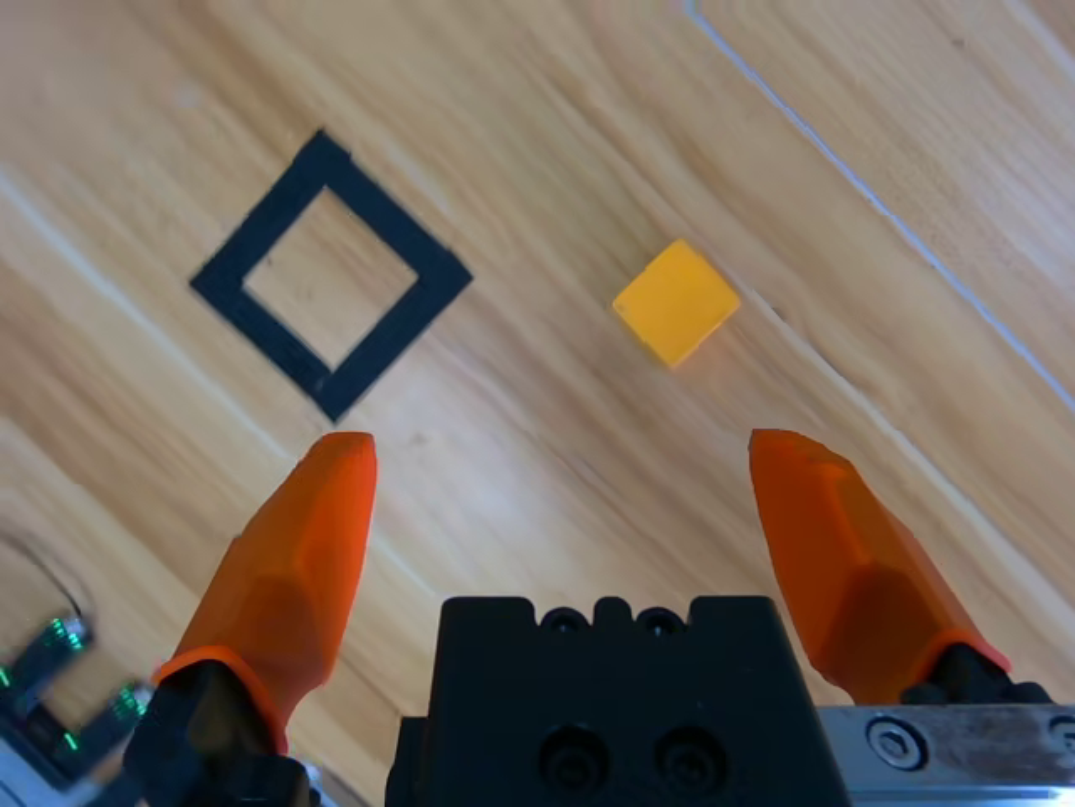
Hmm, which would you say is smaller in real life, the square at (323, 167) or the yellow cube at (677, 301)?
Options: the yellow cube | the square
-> the yellow cube
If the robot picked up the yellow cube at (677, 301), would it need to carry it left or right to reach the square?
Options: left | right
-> left
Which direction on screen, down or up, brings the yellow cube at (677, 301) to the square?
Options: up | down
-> up
